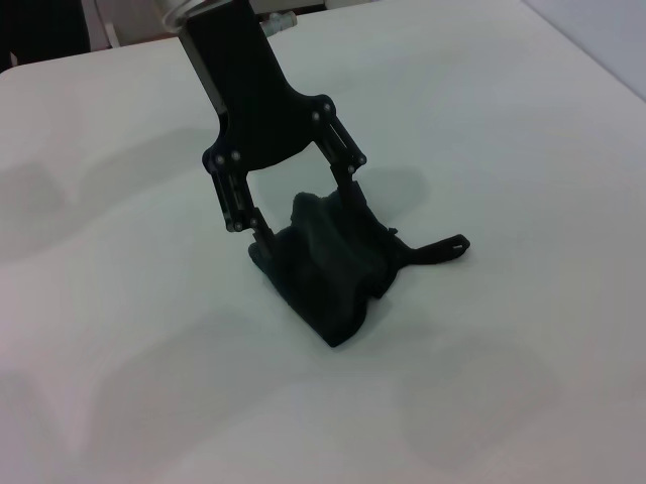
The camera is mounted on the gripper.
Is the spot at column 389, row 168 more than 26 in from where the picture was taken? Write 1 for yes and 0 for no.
0
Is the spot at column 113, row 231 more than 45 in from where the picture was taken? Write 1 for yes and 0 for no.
0
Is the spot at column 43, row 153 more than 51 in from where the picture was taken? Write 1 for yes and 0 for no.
0
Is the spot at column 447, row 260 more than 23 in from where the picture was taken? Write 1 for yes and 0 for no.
0
